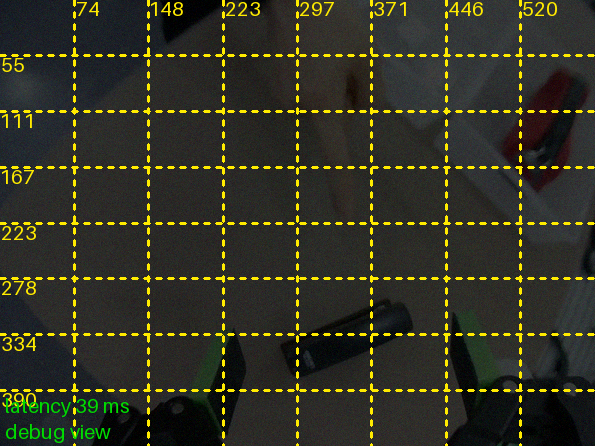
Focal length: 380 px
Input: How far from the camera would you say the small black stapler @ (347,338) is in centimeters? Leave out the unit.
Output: 31.7
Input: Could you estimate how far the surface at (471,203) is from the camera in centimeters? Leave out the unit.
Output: 43.0
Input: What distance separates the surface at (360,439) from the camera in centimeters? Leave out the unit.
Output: 34.5
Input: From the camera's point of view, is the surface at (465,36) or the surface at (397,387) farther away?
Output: surface at (465,36)
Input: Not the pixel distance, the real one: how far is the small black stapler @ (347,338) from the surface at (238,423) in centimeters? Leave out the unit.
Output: 13.4
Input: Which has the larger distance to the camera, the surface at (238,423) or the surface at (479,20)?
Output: surface at (479,20)
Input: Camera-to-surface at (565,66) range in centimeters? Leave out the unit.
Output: 45.7
